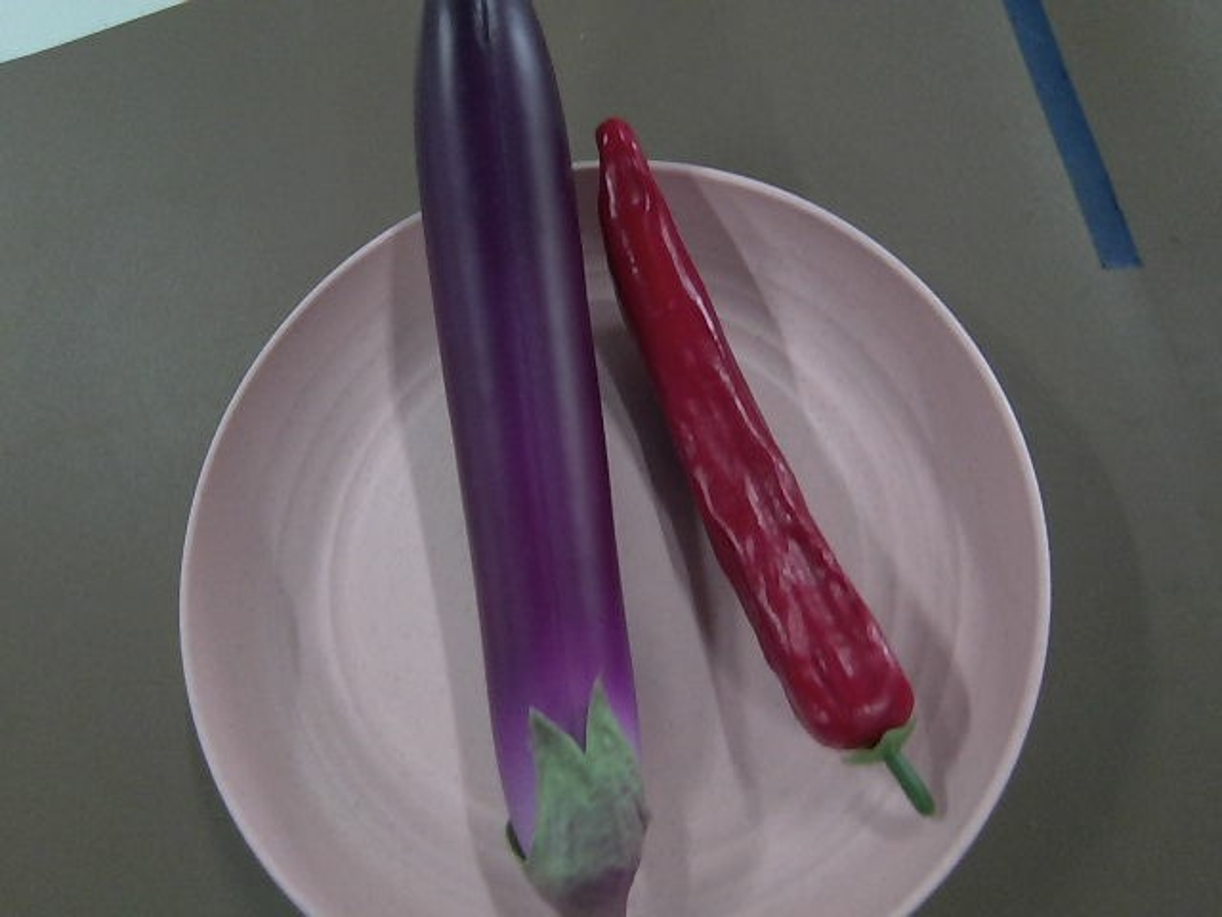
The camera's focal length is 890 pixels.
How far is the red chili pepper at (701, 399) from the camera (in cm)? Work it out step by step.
Physical span: about 17.2 cm
Endpoints: (597, 193), (890, 773)
Span in the image = sqrt((890 - 597)^2 + (773 - 193)^2) = 650 px
Distance from the camera = focal length * physical span / span in the image = 890 * 17.2 / 650 = 23.6 cm
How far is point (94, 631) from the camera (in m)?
0.287
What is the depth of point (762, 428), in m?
0.227
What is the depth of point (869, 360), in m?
0.244
